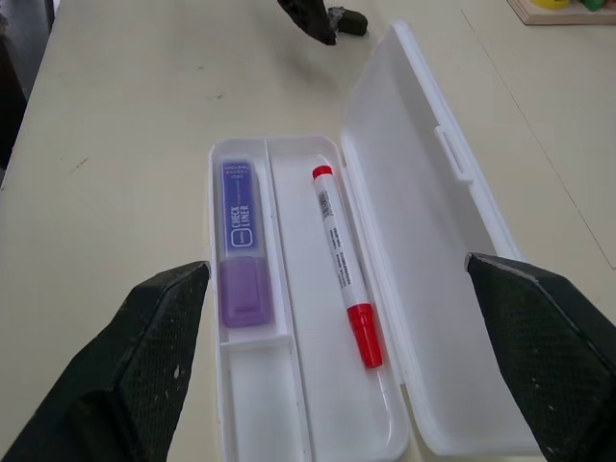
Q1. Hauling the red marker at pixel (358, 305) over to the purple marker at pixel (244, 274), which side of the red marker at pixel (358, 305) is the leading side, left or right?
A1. left

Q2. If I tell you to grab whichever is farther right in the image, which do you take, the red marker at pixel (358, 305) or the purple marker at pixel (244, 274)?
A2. the red marker

